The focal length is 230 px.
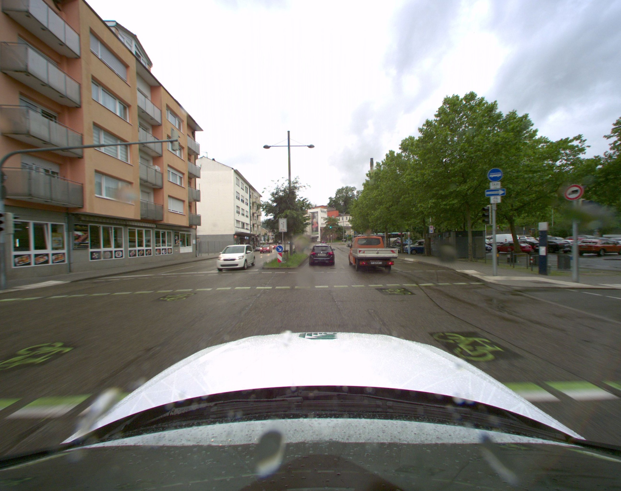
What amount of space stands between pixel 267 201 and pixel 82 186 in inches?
430

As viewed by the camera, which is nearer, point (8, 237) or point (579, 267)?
point (8, 237)

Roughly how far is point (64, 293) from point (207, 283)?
15.5 ft

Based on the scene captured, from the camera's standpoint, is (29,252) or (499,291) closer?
(499,291)

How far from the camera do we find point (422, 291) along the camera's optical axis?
7.48 m

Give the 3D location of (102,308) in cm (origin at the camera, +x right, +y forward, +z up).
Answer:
(-542, 595, -162)

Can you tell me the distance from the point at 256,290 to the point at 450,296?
5986 mm

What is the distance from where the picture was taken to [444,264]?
49.7 feet

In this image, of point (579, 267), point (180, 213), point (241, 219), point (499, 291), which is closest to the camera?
point (499, 291)

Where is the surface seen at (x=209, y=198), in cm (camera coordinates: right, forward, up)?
(-2057, 4527, 870)

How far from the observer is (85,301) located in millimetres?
6689

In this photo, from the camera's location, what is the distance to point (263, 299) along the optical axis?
6.42 meters

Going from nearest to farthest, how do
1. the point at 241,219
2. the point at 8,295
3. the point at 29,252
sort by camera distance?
the point at 8,295 → the point at 29,252 → the point at 241,219

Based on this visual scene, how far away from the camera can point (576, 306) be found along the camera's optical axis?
5.56m

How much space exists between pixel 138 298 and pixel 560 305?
446 inches

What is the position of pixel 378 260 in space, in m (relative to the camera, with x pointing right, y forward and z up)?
(3.51, 12.86, -0.87)

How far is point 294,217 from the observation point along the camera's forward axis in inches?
592

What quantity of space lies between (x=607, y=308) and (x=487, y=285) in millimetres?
3119

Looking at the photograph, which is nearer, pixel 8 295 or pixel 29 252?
pixel 8 295

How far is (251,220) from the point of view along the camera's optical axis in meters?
60.2

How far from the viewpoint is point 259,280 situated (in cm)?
958

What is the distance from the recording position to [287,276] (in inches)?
421

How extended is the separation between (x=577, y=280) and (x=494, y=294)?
254 inches
